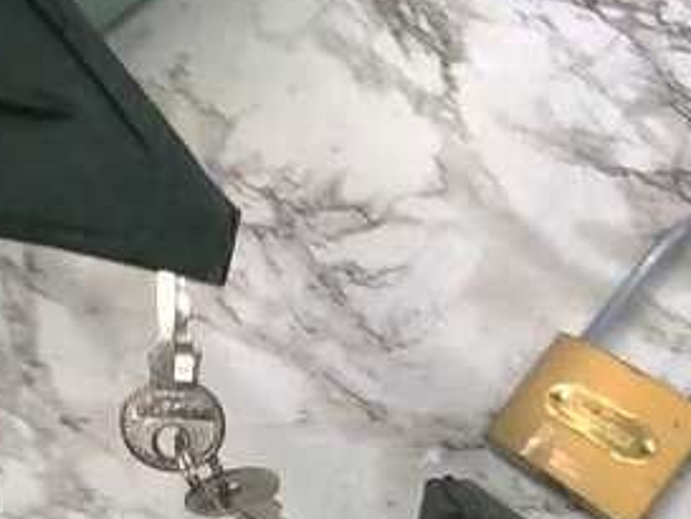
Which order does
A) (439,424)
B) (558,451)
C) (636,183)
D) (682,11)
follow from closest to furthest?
1. (558,451)
2. (439,424)
3. (636,183)
4. (682,11)

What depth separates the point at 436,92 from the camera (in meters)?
0.42

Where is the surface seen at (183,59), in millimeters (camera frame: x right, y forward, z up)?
(-78, 483, 95)

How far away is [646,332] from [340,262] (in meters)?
0.12

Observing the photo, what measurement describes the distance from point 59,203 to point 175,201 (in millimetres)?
20

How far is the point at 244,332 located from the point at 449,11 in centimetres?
16.6

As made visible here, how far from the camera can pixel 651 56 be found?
1.312 feet

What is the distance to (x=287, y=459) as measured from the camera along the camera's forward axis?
36.3cm

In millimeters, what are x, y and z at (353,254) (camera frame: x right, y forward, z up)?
(2, 398, 1)

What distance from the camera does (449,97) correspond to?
421 millimetres

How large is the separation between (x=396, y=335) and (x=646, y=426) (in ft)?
0.33

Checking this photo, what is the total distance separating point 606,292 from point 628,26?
0.12 metres

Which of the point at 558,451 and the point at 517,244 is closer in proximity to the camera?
the point at 558,451

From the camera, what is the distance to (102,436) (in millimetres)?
392

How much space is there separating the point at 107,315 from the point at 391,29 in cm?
17.5

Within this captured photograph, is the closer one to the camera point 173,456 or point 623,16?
point 173,456

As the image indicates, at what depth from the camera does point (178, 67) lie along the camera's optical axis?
481mm

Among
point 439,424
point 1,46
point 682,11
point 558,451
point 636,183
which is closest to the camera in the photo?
point 1,46

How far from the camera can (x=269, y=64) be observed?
463 millimetres

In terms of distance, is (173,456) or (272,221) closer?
(173,456)

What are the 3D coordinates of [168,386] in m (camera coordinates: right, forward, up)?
(-0.033, 0.181, -0.023)

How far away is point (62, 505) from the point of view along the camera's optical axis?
0.38 m

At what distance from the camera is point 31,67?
0.17 meters
